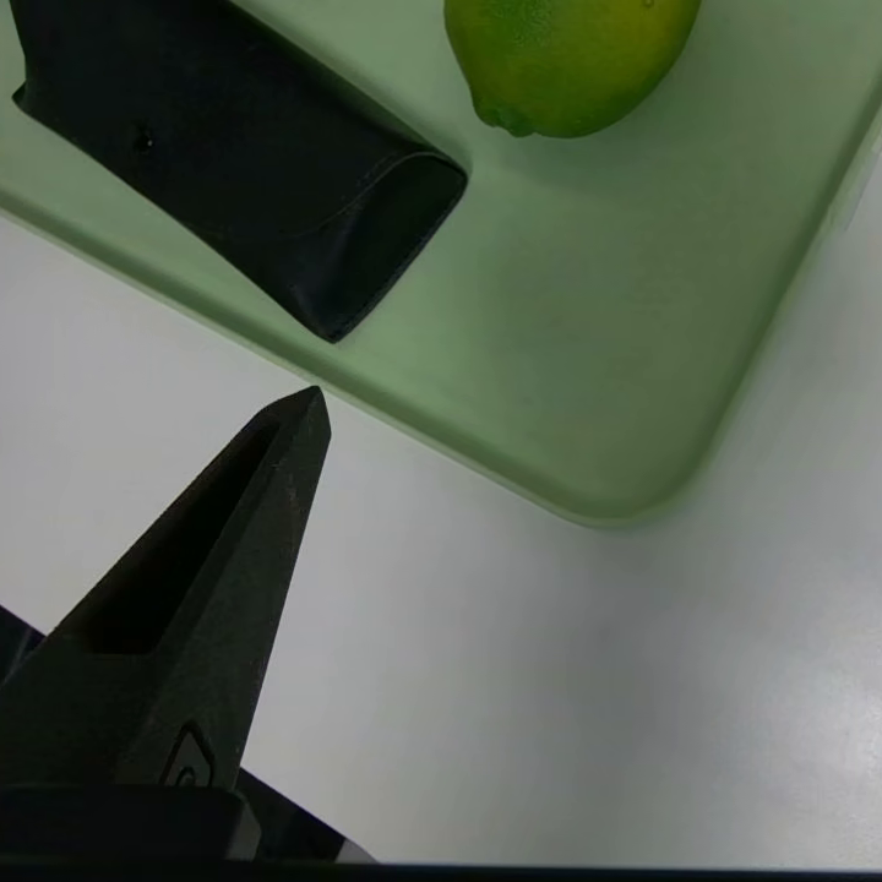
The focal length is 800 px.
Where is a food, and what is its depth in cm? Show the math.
Pixel: (567, 59)
Edges: (462, 69), (669, 69)
Size in pixels = 669 − 462 = 207 px
Actual size ≈ 5.5 cm
Distance from the camera = focal length × actual size ÷ size in pixels = 800 × 5.5 ÷ 207 = 21.3 cm
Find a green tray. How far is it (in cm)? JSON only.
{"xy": [556, 344], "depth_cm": 25.3}
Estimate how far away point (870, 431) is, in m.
0.232
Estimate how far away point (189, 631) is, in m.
0.075
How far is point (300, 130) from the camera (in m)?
0.232
